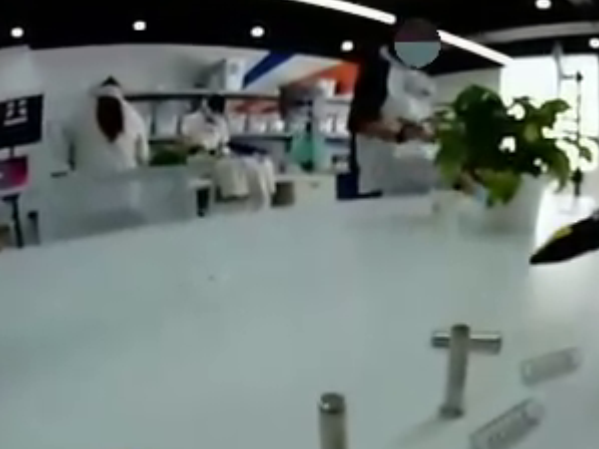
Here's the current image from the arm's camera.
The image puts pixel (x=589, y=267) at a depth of 53.7 cm.
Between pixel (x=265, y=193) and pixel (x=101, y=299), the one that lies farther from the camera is pixel (x=265, y=193).
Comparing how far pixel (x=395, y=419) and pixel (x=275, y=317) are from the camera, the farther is pixel (x=275, y=317).
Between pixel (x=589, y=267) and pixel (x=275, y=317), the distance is 48.3 cm.
